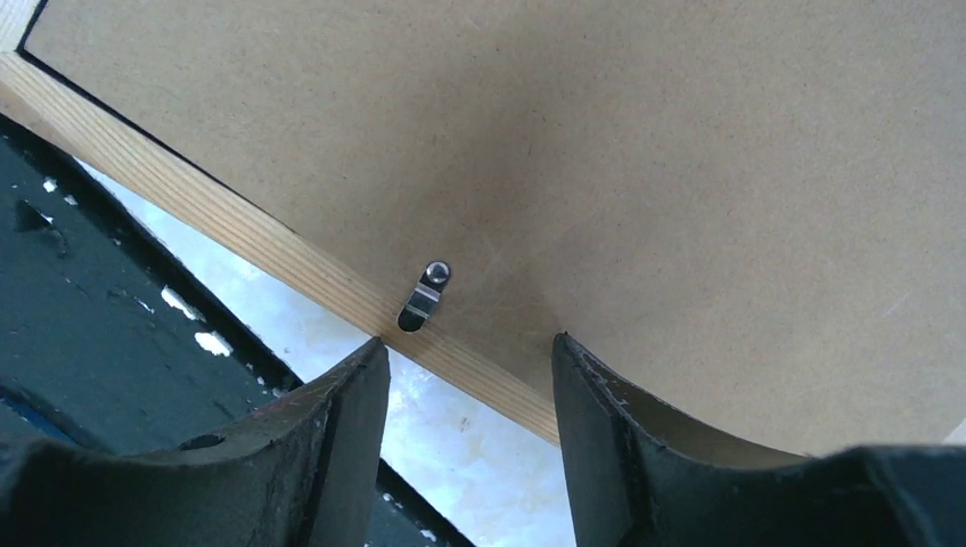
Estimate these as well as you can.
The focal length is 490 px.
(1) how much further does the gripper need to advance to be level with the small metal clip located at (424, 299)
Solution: Around 0.9cm forward.
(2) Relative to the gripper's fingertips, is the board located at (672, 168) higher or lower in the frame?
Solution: The board located at (672, 168) is higher in the frame.
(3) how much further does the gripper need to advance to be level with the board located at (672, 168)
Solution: Around 3.9cm forward.
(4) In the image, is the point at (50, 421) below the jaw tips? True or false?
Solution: True.
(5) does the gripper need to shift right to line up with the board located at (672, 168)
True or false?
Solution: True.
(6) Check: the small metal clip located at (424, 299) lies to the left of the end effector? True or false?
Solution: True.
